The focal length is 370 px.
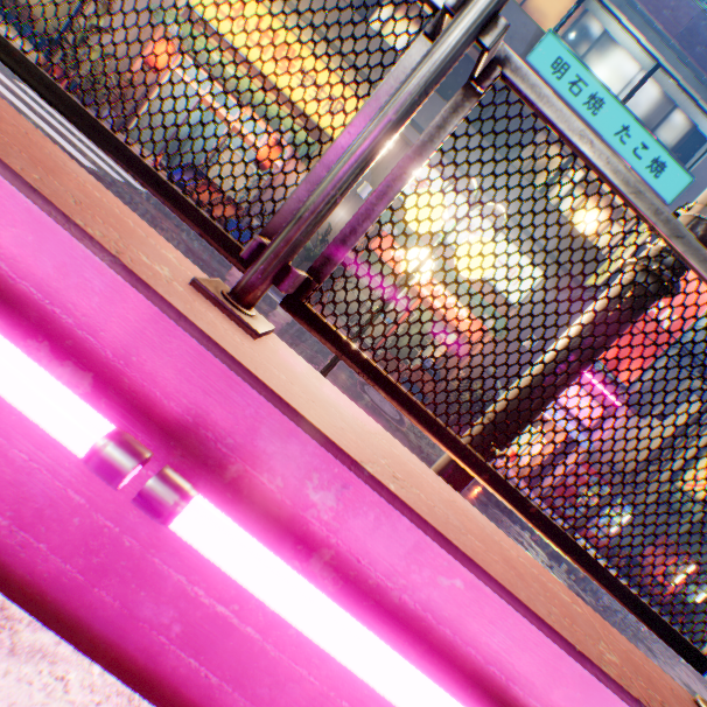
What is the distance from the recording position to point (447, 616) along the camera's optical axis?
102 cm

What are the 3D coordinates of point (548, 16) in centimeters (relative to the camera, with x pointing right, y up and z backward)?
(557, 960, -1049)

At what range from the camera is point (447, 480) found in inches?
79.6

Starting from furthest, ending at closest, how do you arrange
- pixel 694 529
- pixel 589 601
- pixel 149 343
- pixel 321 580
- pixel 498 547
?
pixel 694 529 > pixel 589 601 > pixel 498 547 > pixel 321 580 > pixel 149 343

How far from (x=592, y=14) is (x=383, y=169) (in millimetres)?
7206

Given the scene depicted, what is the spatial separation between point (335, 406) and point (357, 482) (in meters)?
0.31

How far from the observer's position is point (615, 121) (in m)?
10.2

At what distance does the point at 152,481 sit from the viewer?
0.76m

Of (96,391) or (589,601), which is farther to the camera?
(589,601)

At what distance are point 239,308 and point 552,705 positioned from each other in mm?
1463

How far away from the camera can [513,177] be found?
1062 centimetres

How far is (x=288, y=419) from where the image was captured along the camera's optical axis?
947 millimetres

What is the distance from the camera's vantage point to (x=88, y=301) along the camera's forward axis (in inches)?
36.2

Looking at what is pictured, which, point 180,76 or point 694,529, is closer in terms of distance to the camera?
point 180,76

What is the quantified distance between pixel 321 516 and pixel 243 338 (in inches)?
21.3

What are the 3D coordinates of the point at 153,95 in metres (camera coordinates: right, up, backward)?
(-5.86, 7.57, -10.98)

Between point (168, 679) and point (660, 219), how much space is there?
2.15 metres

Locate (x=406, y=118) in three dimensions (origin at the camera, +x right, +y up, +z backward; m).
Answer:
(0.16, 0.70, -1.11)

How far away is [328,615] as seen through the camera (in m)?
0.81

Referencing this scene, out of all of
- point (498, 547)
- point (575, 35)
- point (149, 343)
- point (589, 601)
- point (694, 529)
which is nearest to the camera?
point (149, 343)

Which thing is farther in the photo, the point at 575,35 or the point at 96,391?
the point at 575,35

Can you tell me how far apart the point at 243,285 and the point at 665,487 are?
18.2m

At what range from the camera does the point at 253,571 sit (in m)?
0.78
